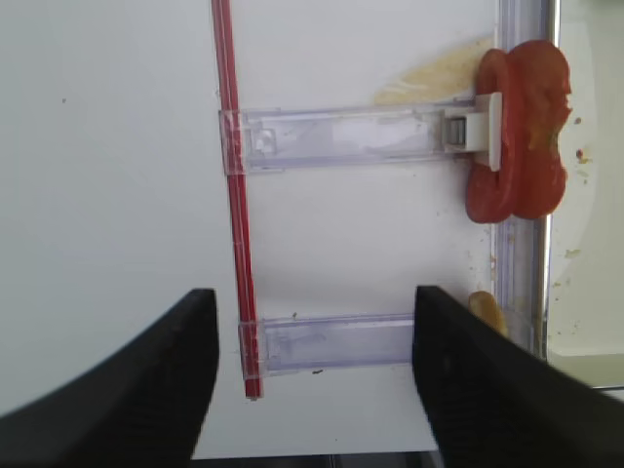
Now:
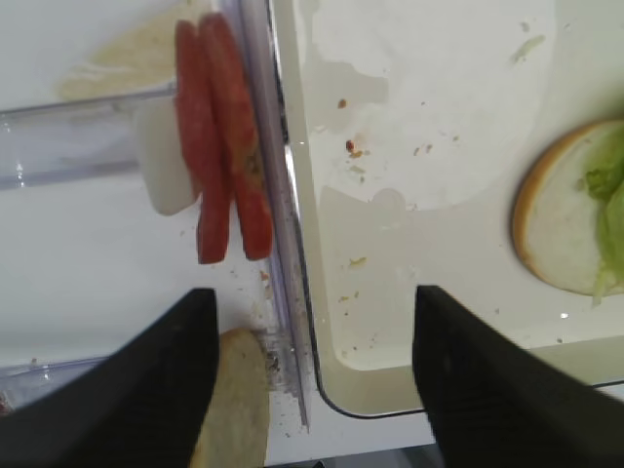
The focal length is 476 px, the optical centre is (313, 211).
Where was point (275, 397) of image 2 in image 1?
hidden
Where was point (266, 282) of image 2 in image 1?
[493, 264]
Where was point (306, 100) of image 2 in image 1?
hidden
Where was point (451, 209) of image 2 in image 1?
out of view
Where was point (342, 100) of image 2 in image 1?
[578, 118]
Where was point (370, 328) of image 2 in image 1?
[575, 315]
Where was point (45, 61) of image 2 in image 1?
[372, 78]
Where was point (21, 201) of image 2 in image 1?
[326, 179]
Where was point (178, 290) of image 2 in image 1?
[423, 263]
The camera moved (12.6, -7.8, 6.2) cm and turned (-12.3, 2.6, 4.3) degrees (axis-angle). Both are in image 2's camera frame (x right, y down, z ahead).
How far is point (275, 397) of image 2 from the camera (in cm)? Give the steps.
Same point in image 1: hidden, so can't triangulate
Estimated depth ≈ 28.2 cm
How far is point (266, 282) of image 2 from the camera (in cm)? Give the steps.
Same point in image 1: (493, 264)
Lens distortion: small
With the camera's turn undone = (493, 264) rotated by (12.3, -2.6, -4.3) degrees = (469, 149)
Disparity in x = 469 - 266 = 203 px
Pixels from centre = 469 - 313 = 156 px
Depth = (focal length * move right - pixels from centre * move ahead) / disparity = (476 * 12.6 - 156 * 6.2) / 203 = (5997.6 - 967.2) / 203 = 5030.4 / 203 = 24.8 cm
